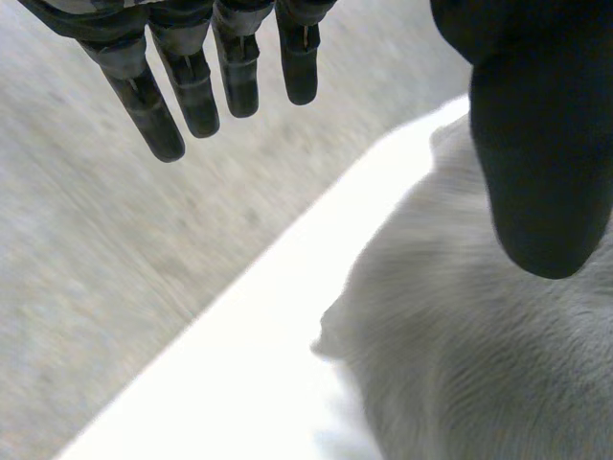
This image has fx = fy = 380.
**What is the true 3D distance from the concrete wall at (87,287) to the surface at (408,102)? Measure in centimeters. Digits only.**
54.5

**So is the concrete wall at (87,287) further from the camera than 100 cm, would you say?**
No

**what depth is the surface at (408,102) at
Measure in centimeters. Digits only.**
62.2

**How far is the surface at (228,180) from where the picture was taken? Measure in centimeters. Digits only.**
50.6

